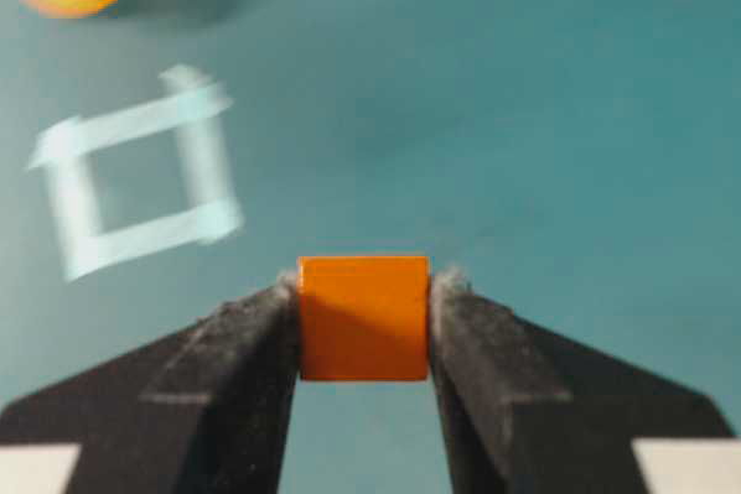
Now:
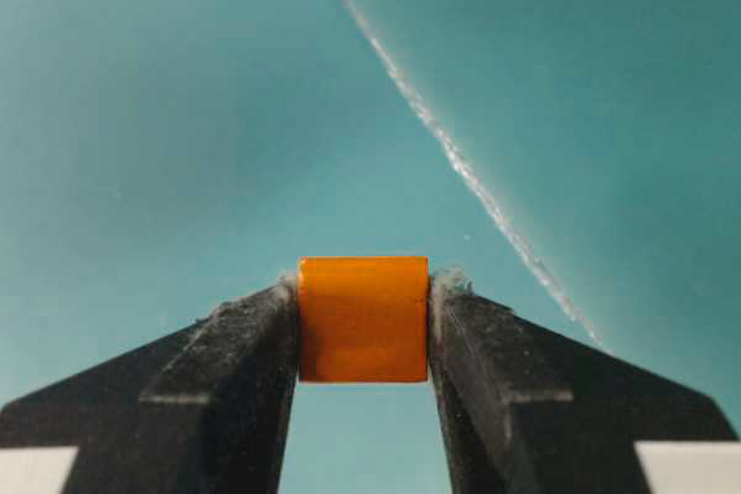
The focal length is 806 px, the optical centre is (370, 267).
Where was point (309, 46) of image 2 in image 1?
out of view
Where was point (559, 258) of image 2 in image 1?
out of view
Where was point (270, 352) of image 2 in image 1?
on the gripper
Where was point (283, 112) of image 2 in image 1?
out of view
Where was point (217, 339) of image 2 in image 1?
on the gripper
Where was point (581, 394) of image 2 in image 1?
on the gripper
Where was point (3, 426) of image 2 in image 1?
on the gripper
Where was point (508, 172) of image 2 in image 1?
out of view
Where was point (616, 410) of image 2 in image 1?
on the gripper
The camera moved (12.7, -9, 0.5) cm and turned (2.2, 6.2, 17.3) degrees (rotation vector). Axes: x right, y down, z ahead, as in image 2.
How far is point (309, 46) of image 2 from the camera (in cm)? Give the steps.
Match in image 1: out of view, so can't triangulate
Depth by eye ≈ 32.4 cm
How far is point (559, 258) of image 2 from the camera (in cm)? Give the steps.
Match in image 1: out of view, so can't triangulate
Depth by eye ≈ 31.3 cm
